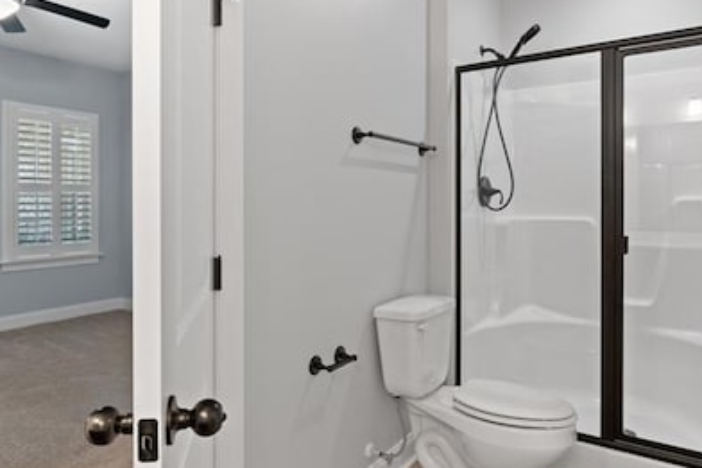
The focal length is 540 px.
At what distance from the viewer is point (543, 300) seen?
2762mm

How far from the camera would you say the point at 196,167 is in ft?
3.55

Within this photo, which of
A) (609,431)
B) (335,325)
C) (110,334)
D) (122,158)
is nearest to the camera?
(335,325)

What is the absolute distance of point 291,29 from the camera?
1679mm

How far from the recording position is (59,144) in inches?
205

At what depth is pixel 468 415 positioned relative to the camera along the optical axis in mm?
1997

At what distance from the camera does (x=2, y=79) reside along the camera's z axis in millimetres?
4712

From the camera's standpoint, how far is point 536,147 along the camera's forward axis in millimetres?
2791

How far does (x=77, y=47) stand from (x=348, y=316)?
429 cm

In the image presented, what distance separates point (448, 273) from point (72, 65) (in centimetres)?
468

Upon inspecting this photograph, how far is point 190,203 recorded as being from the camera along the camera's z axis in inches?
39.8

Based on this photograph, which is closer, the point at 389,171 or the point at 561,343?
the point at 389,171

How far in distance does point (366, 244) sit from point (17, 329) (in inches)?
169

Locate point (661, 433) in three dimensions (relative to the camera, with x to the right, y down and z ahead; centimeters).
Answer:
(131, 84, 234)

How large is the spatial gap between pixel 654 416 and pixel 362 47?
200 cm

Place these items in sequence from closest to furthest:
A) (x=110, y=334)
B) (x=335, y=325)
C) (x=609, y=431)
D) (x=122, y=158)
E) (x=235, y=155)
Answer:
(x=235, y=155), (x=335, y=325), (x=609, y=431), (x=110, y=334), (x=122, y=158)

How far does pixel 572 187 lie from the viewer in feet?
8.77

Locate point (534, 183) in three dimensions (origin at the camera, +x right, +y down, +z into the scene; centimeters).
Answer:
(95, -26, 281)

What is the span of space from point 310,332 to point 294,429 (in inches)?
12.2

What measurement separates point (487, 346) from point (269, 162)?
169cm

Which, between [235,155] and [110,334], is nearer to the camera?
[235,155]

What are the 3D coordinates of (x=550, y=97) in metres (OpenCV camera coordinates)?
(1.01, -0.69, 2.72)
